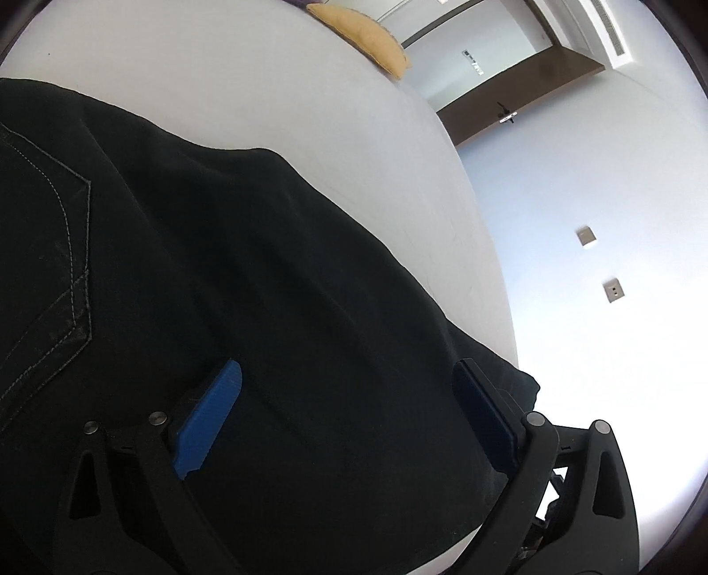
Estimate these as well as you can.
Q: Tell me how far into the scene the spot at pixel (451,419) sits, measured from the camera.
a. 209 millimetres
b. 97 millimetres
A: a. 209 millimetres
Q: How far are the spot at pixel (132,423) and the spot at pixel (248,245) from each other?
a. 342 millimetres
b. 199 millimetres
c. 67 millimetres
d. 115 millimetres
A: d. 115 millimetres
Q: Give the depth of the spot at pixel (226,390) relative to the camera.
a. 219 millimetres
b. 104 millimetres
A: b. 104 millimetres
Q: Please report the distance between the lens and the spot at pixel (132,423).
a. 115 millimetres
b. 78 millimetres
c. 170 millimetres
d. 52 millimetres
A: b. 78 millimetres
